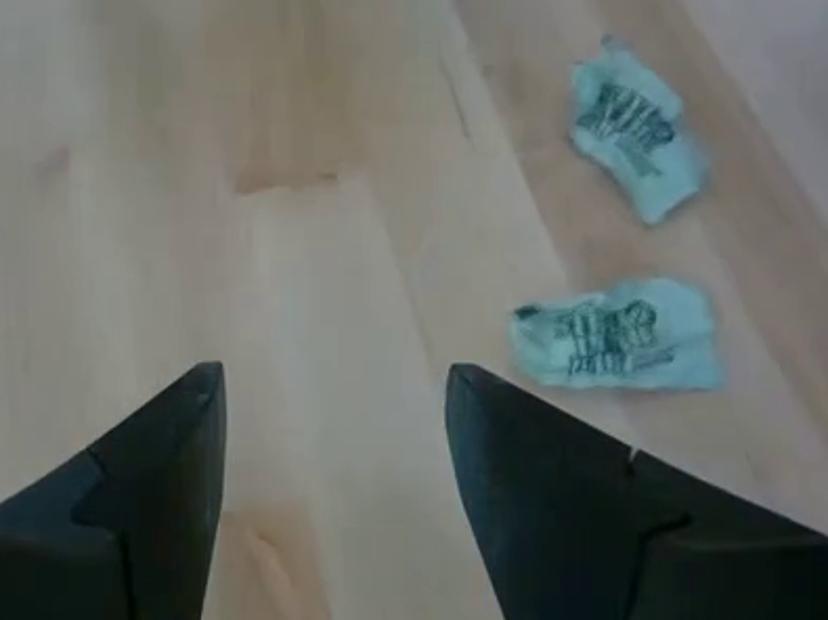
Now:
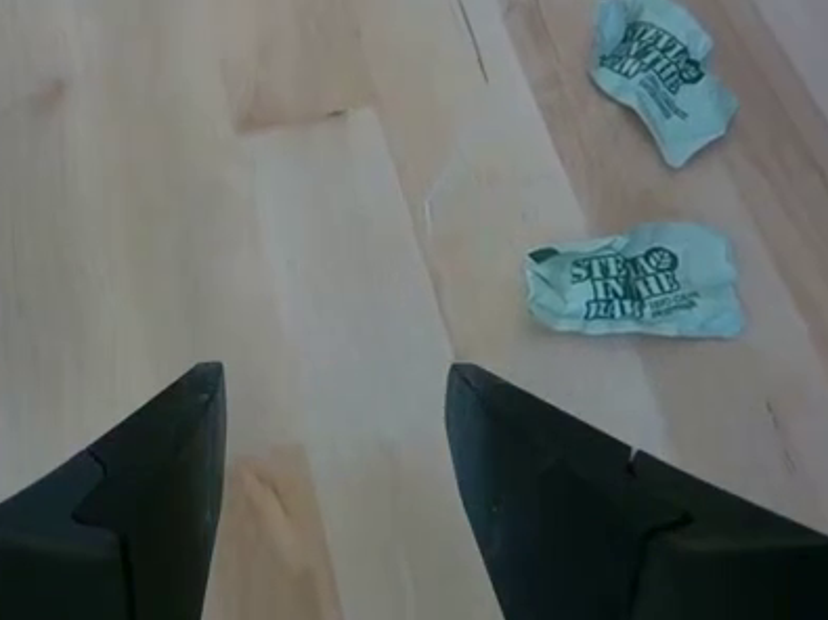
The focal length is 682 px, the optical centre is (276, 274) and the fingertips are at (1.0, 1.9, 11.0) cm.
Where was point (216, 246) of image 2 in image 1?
[216, 303]
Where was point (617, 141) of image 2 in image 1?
[595, 199]
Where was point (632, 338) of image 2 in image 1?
[614, 391]
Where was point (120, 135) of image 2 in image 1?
[122, 199]
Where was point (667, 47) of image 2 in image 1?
[640, 108]
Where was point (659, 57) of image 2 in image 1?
[632, 118]
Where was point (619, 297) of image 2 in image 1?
[601, 351]
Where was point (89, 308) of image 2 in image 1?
[93, 368]
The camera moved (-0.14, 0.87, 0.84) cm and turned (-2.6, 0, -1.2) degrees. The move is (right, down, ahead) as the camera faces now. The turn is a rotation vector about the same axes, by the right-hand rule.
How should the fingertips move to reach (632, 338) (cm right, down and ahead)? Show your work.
In image 1: (614, 391)
Lens distortion: small, but the point shifts too little to triangulate reliably
Depth by eye ≈ 17.7 cm
Right of the camera = (x − centre x) × depth / focal length = (632 − 276) × 17.7 / 682 = 9.2 cm
Down from the camera = (y − centre y) × depth / focal length = (338 − 274) × 17.7 / 682 = 1.7 cm
Offset = (right, down, depth) − fingertips = (9.2, 1.7, 17.7) − (1.0, 1.9, 11.0) = (8.2, -0.2, 6.7) cm
Between the fingers? no
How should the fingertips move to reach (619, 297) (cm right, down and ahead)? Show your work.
In image 1: (601, 351)
Lens distortion: small
With the camera's turn undone = (601, 351) rotated by (2.6, 0, 1.2) degrees = (598, 327)
Disparity in y = 327 − 297 = 30 px
Pixels from centre = 327 − 274 = 53 px
Depth = (focal length × move down − pixels from centre × move ahead) / disparity = (682 × 0.87 − 53 × 0.84) / 30 = (593.34 − 44.52) / 30 = 548.82 / 30 = 18.3 cm
Right of the camera = (x − centre x) × depth / focal length = (619 − 276) × 18.3 / 682 = 9.2 cm
Down from the camera = (y − centre y) × depth / focal length = (297 − 274) × 18.3 / 682 = 0.6 cm
Offset = (right, down, depth) − fingertips = (9.2, 0.6, 18.3) − (1.0, 1.9, 11.0) = (8.2, -1.3, 7.3) cm
Between the fingers? no
